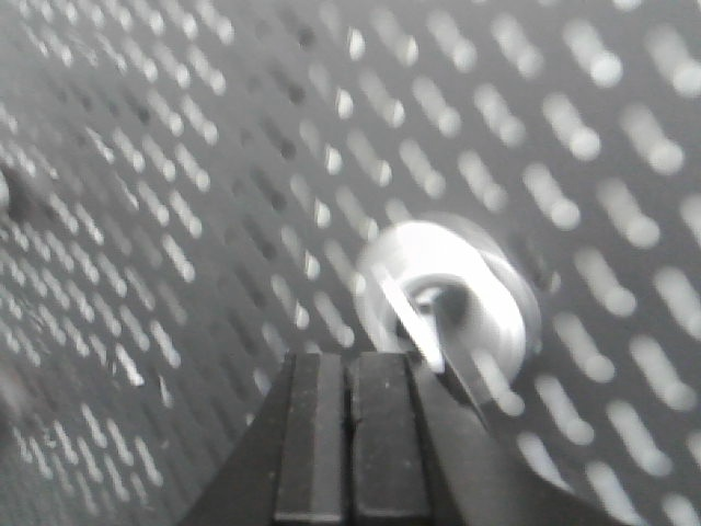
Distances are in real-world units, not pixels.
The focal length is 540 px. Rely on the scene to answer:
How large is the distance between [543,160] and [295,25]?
0.269 feet

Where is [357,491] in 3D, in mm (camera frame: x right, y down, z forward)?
(1, 32, 72)

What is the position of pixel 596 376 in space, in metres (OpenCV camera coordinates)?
(0.062, 0.033, 0.136)

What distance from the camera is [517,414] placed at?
0.463 ft

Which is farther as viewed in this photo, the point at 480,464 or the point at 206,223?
the point at 206,223

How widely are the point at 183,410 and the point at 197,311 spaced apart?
4.3 cm

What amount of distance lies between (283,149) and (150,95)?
59 millimetres

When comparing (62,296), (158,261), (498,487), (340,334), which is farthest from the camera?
(62,296)

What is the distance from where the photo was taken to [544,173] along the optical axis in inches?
5.40

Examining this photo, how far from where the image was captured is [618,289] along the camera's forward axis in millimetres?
131

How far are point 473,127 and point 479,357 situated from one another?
2.36 inches

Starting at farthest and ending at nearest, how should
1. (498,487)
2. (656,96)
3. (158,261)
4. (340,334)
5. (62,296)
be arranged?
(62,296), (158,261), (340,334), (656,96), (498,487)

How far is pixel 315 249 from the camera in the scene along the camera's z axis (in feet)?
0.54

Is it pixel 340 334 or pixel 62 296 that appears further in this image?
pixel 62 296

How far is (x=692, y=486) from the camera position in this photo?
124 mm

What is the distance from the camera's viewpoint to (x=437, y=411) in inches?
3.38

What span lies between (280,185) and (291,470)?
11.3cm

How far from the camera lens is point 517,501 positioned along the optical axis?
0.205 feet

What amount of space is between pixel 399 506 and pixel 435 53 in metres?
0.11

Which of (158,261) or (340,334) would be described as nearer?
(340,334)

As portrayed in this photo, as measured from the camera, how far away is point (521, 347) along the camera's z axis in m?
0.13

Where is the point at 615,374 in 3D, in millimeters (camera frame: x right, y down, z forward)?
(65, 31, 134)

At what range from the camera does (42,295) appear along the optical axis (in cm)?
24.4
